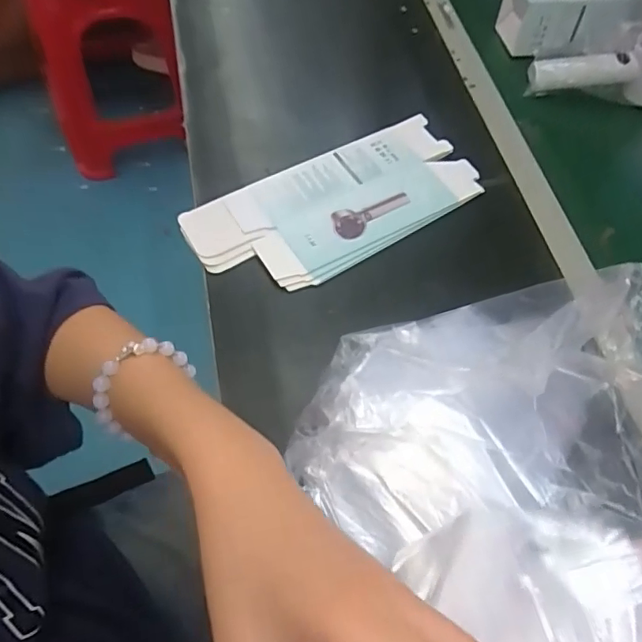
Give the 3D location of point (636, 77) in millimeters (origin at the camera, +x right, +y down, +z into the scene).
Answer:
(335, -253, 570)

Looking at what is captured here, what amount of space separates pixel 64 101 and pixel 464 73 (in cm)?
105.7

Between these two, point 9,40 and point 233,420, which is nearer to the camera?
point 233,420

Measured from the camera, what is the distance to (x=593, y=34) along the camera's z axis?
0.596 metres

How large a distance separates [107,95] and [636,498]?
1.656 m

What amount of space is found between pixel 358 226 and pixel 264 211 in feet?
0.285

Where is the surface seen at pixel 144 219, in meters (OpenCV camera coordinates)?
(-0.450, -0.252, 1.413)

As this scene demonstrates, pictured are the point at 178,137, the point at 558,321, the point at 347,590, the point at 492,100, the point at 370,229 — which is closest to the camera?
the point at 347,590

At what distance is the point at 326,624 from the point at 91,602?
317 millimetres

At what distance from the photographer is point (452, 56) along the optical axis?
61.6cm

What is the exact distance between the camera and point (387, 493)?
34.9 centimetres

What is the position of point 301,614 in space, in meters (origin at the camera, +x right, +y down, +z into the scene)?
(-0.006, 0.101, 0.172)

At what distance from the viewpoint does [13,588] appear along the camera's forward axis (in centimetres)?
30.8

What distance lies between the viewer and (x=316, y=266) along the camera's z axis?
465 millimetres

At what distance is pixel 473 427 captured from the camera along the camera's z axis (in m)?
0.365

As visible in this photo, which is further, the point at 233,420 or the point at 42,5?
the point at 42,5

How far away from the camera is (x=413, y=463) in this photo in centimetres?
35.3

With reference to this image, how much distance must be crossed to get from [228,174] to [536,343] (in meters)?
0.321

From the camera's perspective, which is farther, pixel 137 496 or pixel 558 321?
pixel 137 496

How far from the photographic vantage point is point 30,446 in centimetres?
34.6

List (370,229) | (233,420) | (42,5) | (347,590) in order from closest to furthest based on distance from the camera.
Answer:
(347,590) < (233,420) < (370,229) < (42,5)

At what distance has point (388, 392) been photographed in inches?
14.85

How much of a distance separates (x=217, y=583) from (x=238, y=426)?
0.259ft
